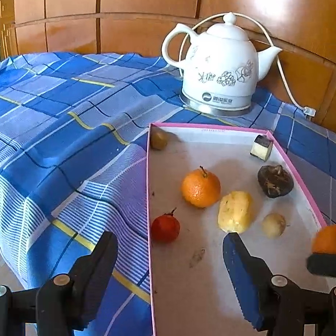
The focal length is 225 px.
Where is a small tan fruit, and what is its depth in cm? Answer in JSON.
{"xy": [273, 224], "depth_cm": 20.4}
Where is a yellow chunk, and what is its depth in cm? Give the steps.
Position in the image: (235, 212)
Edges: (218, 210), (254, 213)
Apparent span = sqrt((254 - 218)^2 + (213 - 210)^2) = 36 px
True span ≈ 3.6 cm
Depth = focal length * true span / apparent span = 225 * 3.6 / 36 = 22.5 cm
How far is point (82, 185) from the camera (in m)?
0.252
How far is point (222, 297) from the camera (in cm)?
17.0
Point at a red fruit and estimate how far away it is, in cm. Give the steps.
Position in the image: (165, 228)
Edges: (161, 214), (169, 242)
Apparent span = sqrt((169 - 161)^2 + (242 - 214)^2) = 29 px
True span ≈ 2.6 cm
Depth = focal length * true span / apparent span = 225 * 2.6 / 29 = 20.2 cm
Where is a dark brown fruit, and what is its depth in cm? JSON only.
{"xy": [274, 181], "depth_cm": 25.2}
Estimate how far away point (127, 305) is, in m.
0.163
